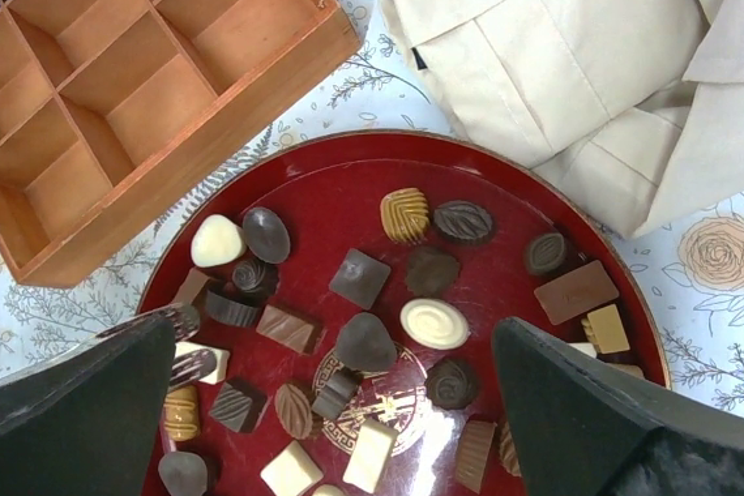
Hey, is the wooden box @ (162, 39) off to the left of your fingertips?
yes

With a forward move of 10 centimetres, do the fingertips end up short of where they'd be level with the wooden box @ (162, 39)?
yes

